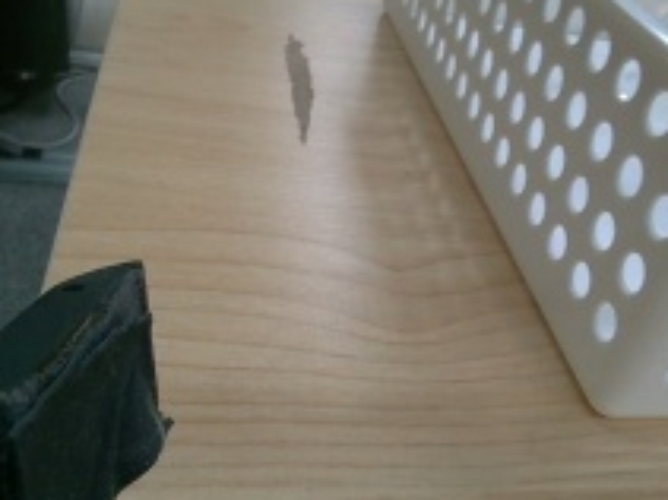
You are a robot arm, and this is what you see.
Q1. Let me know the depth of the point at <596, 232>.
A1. approximately 6.4 in

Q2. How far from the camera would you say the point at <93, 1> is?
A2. approximately 56.4 in

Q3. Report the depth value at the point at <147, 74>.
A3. approximately 10.1 in

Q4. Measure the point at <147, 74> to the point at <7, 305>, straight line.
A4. approximately 33.1 in

